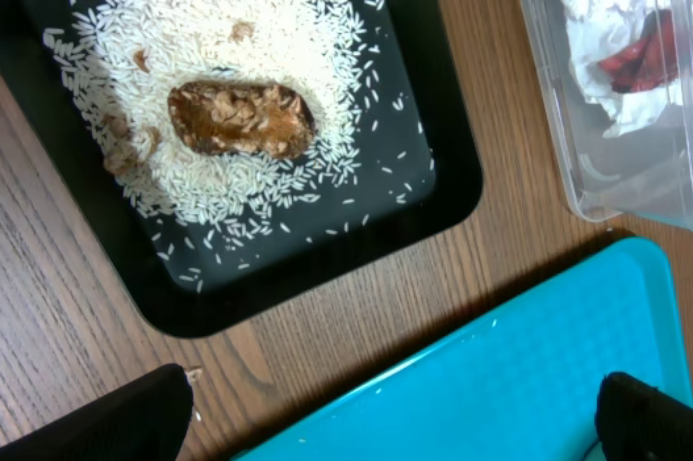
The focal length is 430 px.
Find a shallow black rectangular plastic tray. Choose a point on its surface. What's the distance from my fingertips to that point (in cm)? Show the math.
Where the fingertips would meet: pixel (393, 388), depth ≈ 9.5 cm
Shallow black rectangular plastic tray: pixel (447, 172), depth ≈ 26.5 cm
Forward = object depth - fingertip depth = 26.5 - 9.5 = 17.0 cm
Right of the fingertips ≈ 3.2 cm
Down from the fingertips ≈ -7.4 cm
Total distance = √(forward² + right² + down²) = √(17.0² + 3.2² + (-7.4)²) = 18.8 cm
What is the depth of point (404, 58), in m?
0.248
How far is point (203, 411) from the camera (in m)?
0.252
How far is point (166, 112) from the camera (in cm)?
21.1
